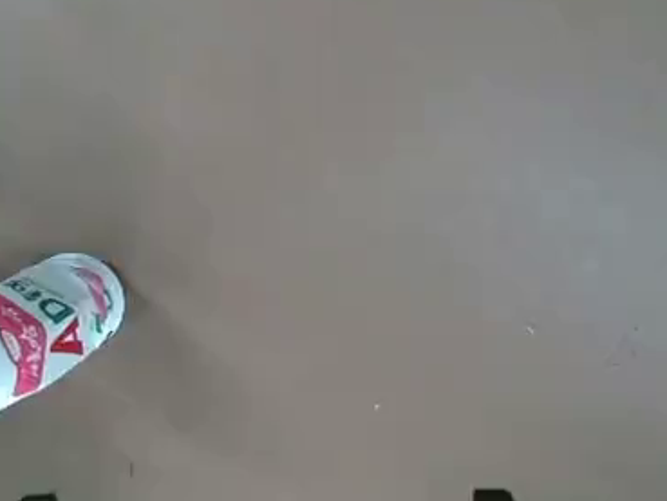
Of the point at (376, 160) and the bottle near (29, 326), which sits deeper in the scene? the point at (376, 160)
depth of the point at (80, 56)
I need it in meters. ~0.445 m
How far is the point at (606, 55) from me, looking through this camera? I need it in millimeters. ~454 mm
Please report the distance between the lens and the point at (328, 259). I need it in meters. ~0.466 m
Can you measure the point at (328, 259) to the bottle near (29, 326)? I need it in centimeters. ~20.1 cm
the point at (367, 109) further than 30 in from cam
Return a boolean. false
